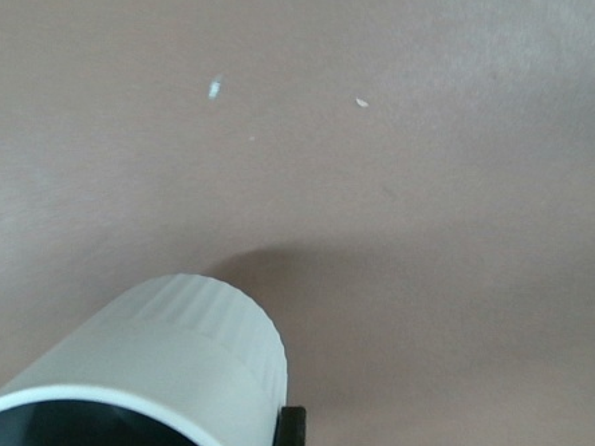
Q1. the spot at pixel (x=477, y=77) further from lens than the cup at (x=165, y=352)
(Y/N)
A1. Y.

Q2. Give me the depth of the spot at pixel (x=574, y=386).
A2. 225 millimetres.

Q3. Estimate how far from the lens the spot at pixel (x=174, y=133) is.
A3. 223 millimetres.

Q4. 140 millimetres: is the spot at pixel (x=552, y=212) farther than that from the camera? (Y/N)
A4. Y.

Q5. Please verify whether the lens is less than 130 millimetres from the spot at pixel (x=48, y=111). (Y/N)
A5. N.

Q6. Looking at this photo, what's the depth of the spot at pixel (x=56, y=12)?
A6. 220 millimetres.

